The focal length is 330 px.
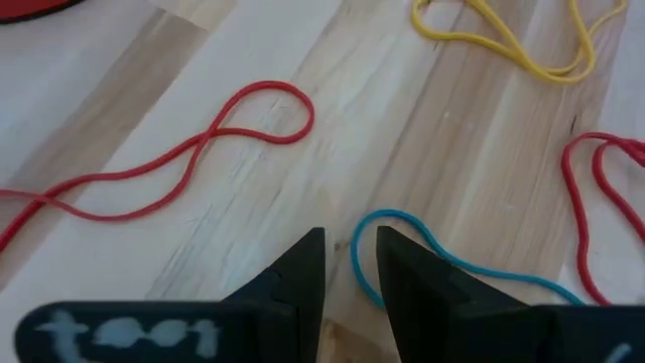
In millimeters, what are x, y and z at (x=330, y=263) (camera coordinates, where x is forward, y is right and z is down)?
(121, 2, 29)

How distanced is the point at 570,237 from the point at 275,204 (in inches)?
4.63

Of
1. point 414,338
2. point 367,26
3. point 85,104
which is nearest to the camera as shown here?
point 414,338

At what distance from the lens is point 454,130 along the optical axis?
14.1 cm

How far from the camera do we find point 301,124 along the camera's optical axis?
13.8 cm

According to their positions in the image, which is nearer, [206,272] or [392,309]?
[392,309]

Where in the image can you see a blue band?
[428,237]

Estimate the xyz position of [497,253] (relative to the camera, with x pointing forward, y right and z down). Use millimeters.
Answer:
(125, 67, 26)

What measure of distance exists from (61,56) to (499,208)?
0.649ft

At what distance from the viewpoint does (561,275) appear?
0.12 metres

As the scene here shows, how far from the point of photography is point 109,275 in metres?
0.12

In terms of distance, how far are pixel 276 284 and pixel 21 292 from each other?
106 millimetres

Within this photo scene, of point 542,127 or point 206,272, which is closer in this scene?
point 206,272

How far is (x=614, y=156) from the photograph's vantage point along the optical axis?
14.1 centimetres

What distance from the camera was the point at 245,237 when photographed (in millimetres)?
122

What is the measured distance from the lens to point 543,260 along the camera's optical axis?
0.12 meters

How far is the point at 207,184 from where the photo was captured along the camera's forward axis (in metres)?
0.13

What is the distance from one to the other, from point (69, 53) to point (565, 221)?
22.3 centimetres
